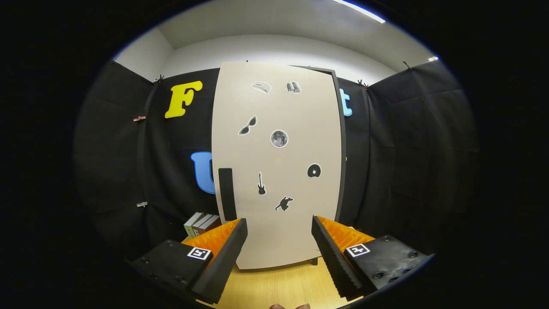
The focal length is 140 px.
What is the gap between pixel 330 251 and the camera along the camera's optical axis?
7.9cm

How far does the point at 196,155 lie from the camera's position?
731 millimetres

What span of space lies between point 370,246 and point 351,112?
125.6 centimetres

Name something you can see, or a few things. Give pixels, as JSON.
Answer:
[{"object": "pale cabinet", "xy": [275, 171]}, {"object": "strip light", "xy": [359, 9]}, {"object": "light wooden tabletop", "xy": [279, 285]}]

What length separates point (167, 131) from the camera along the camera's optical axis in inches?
27.87

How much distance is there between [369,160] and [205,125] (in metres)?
1.348

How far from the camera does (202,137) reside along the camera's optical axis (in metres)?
0.752

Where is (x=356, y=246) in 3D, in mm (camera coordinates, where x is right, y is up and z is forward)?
(52, -66, 65)

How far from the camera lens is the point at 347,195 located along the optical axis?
1.111 metres

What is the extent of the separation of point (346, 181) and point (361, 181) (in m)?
0.173

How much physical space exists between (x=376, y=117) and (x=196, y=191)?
157.3 cm

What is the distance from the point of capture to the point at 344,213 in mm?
1131

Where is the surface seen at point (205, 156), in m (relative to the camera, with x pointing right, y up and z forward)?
(-0.417, 0.022, 0.739)

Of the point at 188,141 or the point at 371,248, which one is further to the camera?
the point at 188,141

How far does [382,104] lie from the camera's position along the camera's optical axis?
2.910 ft

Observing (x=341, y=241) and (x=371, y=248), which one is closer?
(x=371, y=248)

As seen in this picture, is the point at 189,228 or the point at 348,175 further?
the point at 348,175

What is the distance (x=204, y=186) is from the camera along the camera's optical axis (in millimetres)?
747
